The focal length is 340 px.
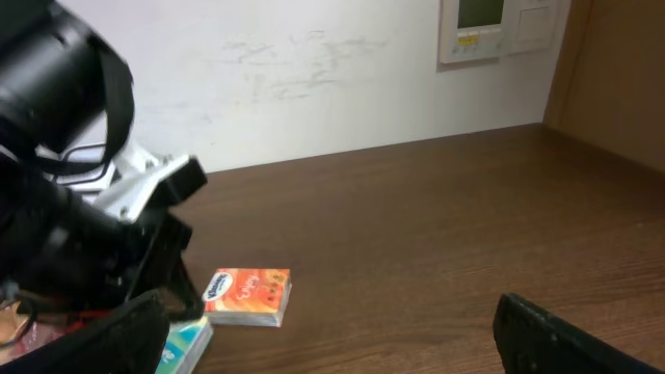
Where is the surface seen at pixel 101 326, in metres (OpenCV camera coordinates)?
(-0.048, 0.030, 0.070)

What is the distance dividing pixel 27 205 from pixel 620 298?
1.427ft

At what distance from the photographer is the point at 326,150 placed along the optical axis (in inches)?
25.45

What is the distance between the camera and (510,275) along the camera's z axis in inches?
12.99

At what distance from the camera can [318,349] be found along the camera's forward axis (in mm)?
278

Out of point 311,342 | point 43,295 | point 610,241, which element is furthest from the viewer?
point 610,241

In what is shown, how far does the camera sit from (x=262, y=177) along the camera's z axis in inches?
23.07

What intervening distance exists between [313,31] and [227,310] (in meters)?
0.441

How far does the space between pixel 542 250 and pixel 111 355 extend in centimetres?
39.8

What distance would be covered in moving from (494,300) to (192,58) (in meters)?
0.527

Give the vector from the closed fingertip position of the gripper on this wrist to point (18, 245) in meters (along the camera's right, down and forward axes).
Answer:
(-0.148, -0.006, 0.064)

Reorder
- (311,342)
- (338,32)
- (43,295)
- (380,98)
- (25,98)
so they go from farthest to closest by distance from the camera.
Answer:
(380,98) > (338,32) > (311,342) > (43,295) > (25,98)

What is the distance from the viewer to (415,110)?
0.641 m

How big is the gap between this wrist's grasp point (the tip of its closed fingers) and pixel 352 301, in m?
0.238

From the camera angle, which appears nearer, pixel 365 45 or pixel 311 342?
pixel 311 342

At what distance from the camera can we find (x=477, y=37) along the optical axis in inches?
23.28

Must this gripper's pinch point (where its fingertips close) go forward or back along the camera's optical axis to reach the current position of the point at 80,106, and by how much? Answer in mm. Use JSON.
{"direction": "forward", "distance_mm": 77}

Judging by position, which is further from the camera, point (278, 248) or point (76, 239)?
point (278, 248)

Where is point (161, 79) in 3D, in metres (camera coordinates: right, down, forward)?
(-0.268, -0.170, 0.535)

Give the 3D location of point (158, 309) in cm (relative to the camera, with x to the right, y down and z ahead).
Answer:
(-4.6, 3.4, 9.1)

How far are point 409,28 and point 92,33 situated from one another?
0.509m

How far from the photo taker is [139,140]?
1.883 ft

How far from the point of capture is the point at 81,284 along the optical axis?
7.26 inches

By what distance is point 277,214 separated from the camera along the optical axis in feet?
1.551

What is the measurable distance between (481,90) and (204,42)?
50.5 centimetres

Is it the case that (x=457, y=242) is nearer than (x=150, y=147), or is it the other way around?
(x=457, y=242)

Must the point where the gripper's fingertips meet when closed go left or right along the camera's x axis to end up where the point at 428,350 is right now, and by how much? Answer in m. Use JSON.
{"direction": "right", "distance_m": 0.079}
